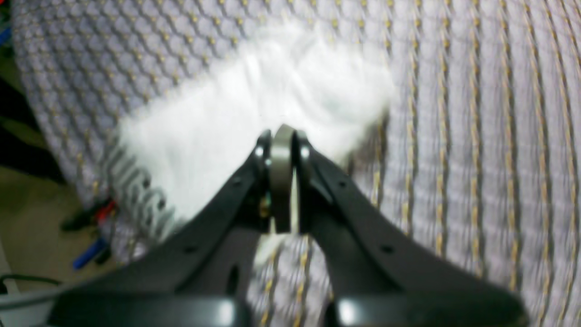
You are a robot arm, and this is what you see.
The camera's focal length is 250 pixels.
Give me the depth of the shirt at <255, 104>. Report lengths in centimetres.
24.1 centimetres
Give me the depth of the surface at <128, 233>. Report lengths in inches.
9.2 inches
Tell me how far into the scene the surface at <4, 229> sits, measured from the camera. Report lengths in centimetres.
105.5 centimetres
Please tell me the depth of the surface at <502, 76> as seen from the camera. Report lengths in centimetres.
22.4 centimetres
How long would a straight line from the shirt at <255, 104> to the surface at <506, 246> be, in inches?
9.7 inches
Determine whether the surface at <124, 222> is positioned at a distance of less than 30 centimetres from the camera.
Yes
